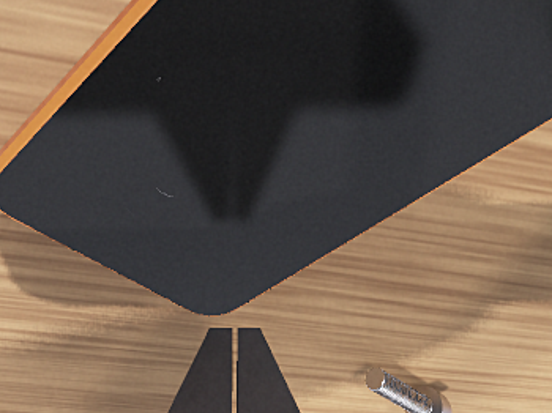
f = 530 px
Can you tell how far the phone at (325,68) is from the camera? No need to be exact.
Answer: The camera's distance to the phone at (325,68) comes out to 10 cm.
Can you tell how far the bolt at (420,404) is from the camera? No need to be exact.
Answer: The camera's distance to the bolt at (420,404) comes out to 20 cm.
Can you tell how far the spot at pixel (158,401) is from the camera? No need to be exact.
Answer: The camera's distance to the spot at pixel (158,401) comes out to 21 cm.
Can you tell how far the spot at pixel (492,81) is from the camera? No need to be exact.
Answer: The camera's distance to the spot at pixel (492,81) comes out to 11 cm.
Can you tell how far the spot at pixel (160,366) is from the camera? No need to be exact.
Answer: The camera's distance to the spot at pixel (160,366) comes out to 19 cm.
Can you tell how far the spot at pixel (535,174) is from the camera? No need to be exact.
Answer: The camera's distance to the spot at pixel (535,174) comes out to 14 cm.
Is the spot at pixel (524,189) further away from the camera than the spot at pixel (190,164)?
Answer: yes
